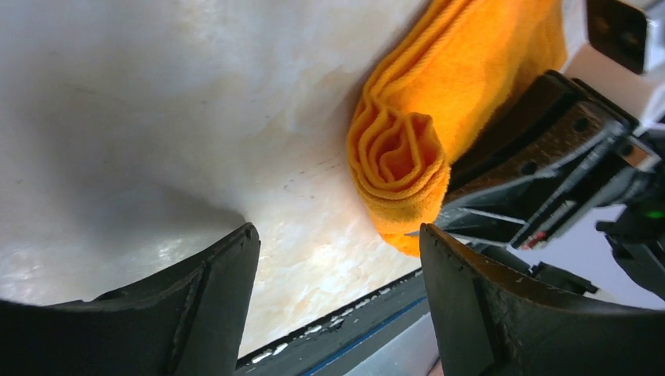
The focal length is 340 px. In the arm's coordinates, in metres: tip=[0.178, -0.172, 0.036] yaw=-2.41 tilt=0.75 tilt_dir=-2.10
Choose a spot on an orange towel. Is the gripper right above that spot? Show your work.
Orange towel: pixel (481, 45)
Where the gripper would land: (298, 199)
Error right in the image ~ 0.104 m
Error up in the image ~ 0.059 m
Image right, in the arm's axes = (cos(yaw), sin(yaw)) = (cos(-2.41), sin(-2.41)) = (-0.744, -0.668)
Image up, in the arm's axes = (-sin(yaw), cos(yaw)) = (0.668, -0.744)
Move = error right * image right + error up * image up = 0.104 * (-0.744, -0.668) + 0.059 * (0.668, -0.744) = (-0.038, -0.113) m
New position = tip + move = (0.178, -0.172) + (-0.038, -0.113) = (0.140, -0.285) m
Distance to move = sqrt((-0.038)**2 + (-0.113)**2) = 0.119 m
Lined up (within 0.02 m)? 0.119 >= 0.02, so no
